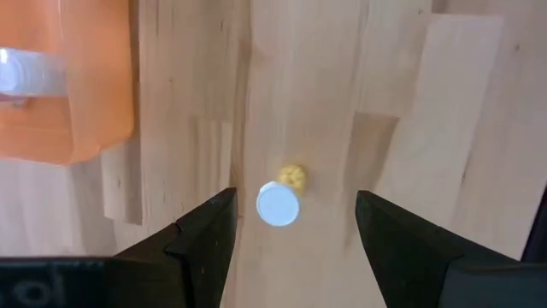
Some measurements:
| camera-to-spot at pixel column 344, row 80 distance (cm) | 20.5 |
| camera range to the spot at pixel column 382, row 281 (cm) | 8.5 |
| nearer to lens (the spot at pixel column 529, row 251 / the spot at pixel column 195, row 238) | spot at pixel column 195, row 238 |
